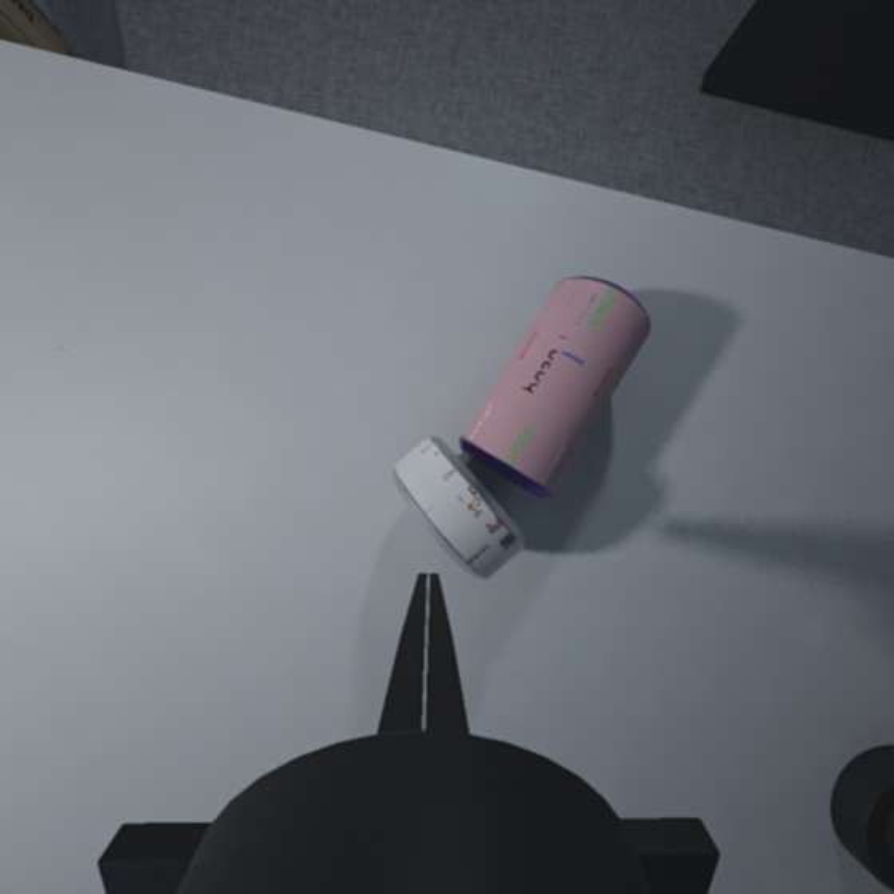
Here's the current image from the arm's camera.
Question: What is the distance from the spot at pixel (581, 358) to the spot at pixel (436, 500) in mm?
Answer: 109

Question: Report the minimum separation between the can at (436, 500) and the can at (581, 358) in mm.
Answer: 6

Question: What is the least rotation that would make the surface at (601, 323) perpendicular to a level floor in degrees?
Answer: 86

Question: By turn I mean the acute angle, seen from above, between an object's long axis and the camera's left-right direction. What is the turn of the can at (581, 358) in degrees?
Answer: 58

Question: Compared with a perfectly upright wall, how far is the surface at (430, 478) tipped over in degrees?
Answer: 54

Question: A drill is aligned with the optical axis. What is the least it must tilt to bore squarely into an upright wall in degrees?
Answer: 88

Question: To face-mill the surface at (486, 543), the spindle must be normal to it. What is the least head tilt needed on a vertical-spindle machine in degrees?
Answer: 25

